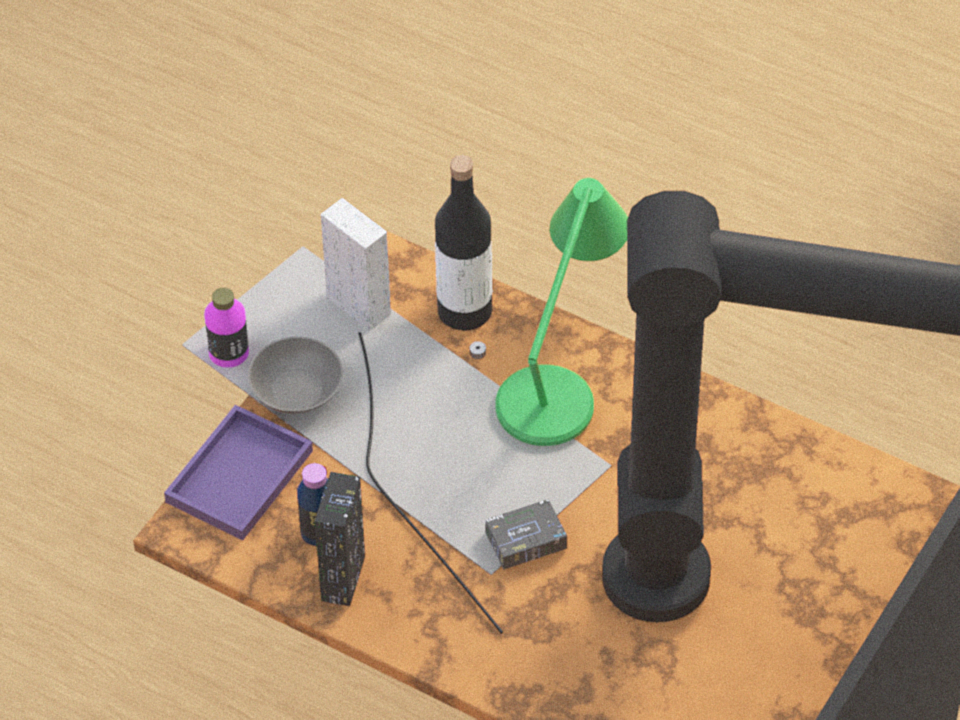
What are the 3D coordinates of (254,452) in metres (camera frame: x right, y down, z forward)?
(-0.301, 0.123, 4.610)

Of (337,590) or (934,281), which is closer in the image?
(934,281)

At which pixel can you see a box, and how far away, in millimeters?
(340, 538), 4341 millimeters

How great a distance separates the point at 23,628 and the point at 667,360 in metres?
1.64

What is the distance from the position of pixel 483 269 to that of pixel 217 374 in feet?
3.61

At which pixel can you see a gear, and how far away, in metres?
(477, 350), 4.703 metres

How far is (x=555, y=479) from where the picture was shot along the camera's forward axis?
180.19 inches

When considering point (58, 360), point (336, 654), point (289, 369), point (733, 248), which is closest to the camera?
point (733, 248)

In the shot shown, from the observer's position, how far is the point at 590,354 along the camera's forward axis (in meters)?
4.71

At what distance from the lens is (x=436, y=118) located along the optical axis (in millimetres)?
6003

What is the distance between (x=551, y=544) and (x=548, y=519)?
36 millimetres

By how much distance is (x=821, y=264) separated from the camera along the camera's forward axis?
12.985ft

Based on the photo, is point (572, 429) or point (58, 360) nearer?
point (572, 429)

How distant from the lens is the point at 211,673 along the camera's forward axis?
5.29 meters

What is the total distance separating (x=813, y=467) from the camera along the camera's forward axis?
458.8cm

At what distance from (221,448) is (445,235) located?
412 mm

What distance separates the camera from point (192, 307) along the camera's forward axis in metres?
5.75

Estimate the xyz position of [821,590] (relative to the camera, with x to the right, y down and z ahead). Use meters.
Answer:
(0.441, 0.298, 4.464)

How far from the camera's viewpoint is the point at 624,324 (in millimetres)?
5712
